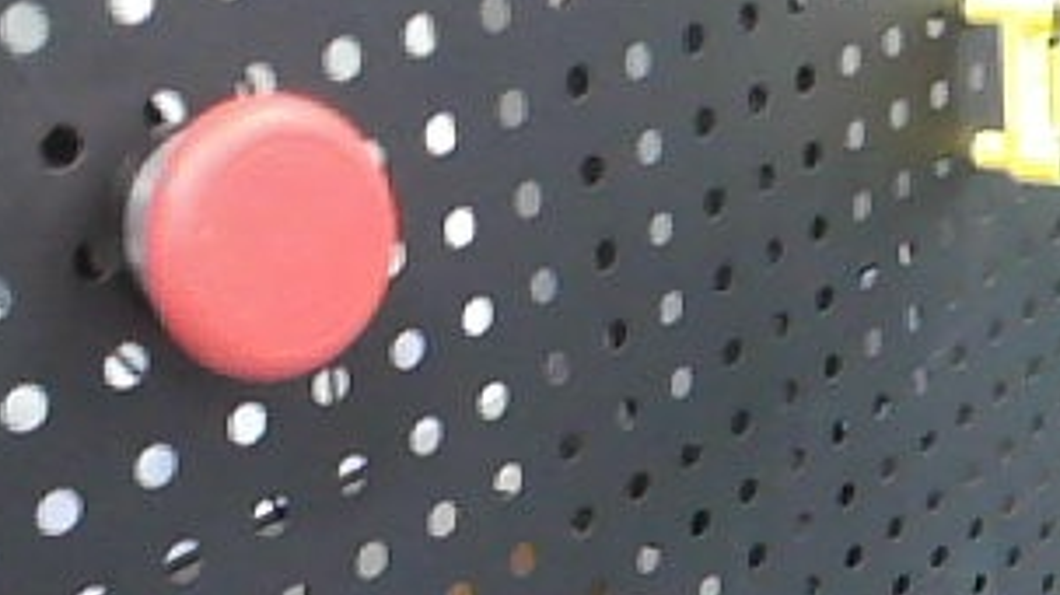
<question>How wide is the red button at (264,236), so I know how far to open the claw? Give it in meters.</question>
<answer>0.040 meters wide.</answer>
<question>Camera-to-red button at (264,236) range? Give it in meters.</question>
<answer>0.232 meters or so.</answer>
